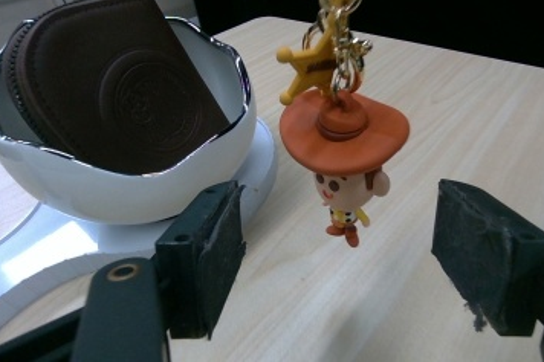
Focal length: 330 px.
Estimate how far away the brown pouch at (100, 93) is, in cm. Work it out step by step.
Actual size ~ 8.2 cm
Opposite edges: (36, 133), (180, 45)
Size in pixels = sqrt((180 - 36)**2 + (133 - 45)**2) = 169 px
Distance from the camera = focal length * actual size / size in pixels = 330 * 8.2 / 169 = 16.0 cm
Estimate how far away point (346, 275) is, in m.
0.186
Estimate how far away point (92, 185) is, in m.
0.144
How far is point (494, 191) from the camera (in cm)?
22.6
